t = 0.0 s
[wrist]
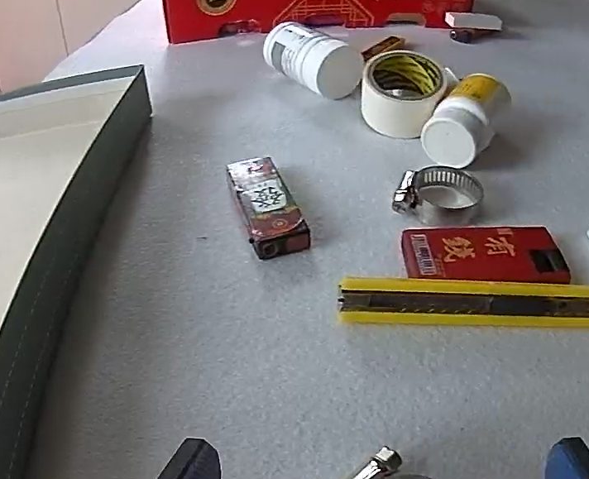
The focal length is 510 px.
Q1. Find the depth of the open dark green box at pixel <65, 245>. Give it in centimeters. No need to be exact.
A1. 20 cm.

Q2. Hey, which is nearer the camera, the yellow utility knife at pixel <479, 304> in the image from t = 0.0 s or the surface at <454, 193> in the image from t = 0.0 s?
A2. The yellow utility knife at pixel <479, 304> in the image from t = 0.0 s.

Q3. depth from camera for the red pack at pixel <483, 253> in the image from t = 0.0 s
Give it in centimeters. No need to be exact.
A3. 20 cm.

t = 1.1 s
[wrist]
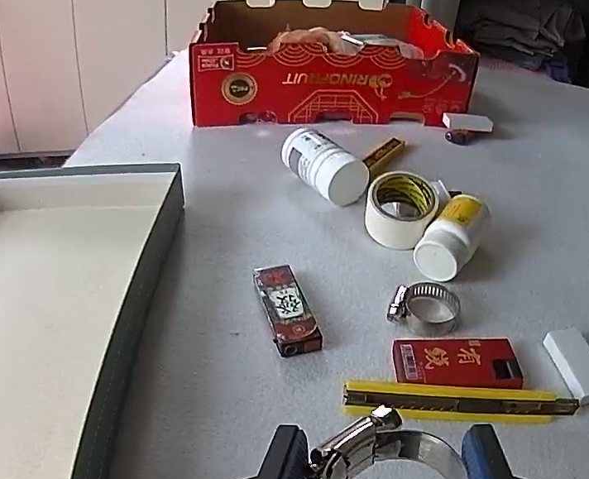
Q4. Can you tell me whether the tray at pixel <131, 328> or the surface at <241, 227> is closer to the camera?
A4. The tray at pixel <131, 328>.

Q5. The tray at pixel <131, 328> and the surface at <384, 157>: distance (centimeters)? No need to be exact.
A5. 27 cm.

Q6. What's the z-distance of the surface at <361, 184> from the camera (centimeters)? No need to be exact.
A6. 39 cm.

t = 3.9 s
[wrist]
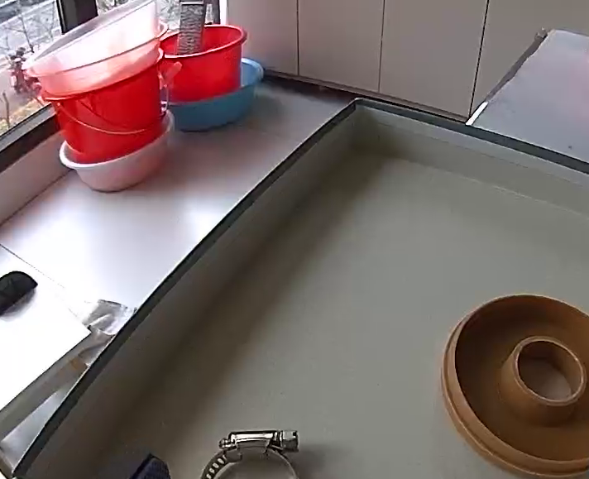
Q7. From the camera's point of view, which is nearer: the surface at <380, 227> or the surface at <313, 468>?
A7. The surface at <313, 468>.

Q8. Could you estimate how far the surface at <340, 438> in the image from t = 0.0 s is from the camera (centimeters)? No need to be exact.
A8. 15 cm.

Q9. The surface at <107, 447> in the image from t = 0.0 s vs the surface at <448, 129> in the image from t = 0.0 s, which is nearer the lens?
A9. The surface at <107, 447> in the image from t = 0.0 s.

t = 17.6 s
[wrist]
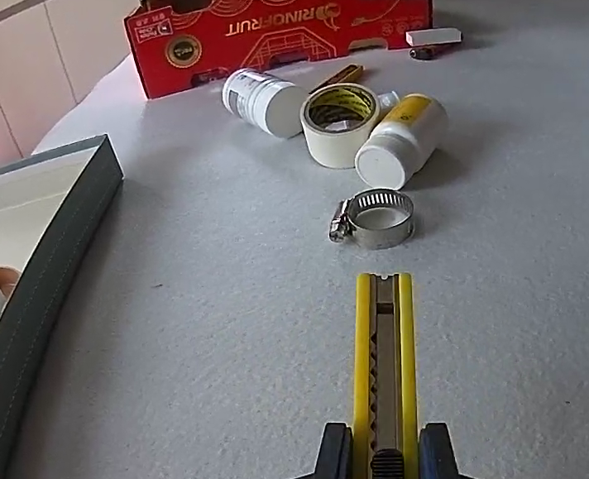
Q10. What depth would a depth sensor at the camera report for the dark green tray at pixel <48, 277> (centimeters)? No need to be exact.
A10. 25 cm.

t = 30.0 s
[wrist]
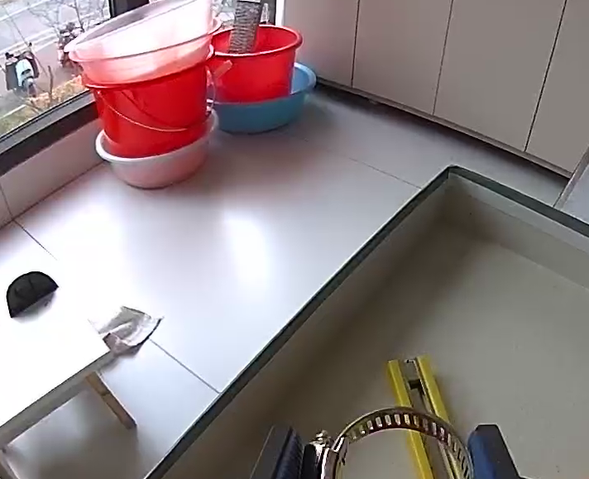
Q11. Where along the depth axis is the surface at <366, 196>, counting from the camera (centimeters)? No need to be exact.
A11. 122 cm.

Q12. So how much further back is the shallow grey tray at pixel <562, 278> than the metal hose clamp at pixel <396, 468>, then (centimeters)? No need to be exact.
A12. 7 cm.

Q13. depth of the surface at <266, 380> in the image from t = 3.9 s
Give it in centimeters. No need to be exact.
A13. 20 cm.

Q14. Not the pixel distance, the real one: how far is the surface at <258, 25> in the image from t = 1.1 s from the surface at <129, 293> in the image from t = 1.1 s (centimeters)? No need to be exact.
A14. 52 cm.

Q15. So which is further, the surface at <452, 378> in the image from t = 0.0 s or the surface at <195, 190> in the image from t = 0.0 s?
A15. The surface at <195, 190> in the image from t = 0.0 s.

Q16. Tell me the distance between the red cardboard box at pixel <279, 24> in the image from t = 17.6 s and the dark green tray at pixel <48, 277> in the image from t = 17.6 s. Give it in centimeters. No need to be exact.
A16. 32 cm.

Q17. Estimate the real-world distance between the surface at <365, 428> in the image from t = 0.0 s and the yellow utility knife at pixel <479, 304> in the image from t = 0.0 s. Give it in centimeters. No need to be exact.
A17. 6 cm.

